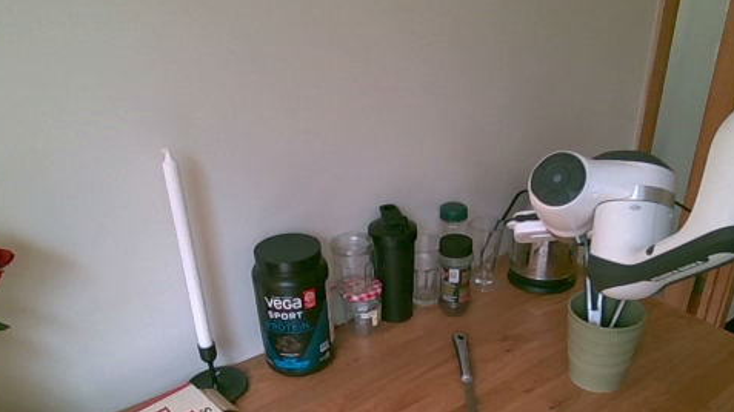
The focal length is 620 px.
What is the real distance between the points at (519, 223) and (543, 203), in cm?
18.5
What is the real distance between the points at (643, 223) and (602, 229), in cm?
4.8
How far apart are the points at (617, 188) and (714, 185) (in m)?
0.17
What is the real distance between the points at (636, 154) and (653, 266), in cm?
16.4
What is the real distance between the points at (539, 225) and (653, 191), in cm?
21.3
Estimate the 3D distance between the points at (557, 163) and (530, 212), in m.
0.19
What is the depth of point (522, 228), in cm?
93.1
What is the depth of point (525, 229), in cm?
92.9
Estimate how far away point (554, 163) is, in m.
0.75
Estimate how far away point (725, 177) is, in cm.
55.3
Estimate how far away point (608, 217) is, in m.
0.75
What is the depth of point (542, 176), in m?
0.75
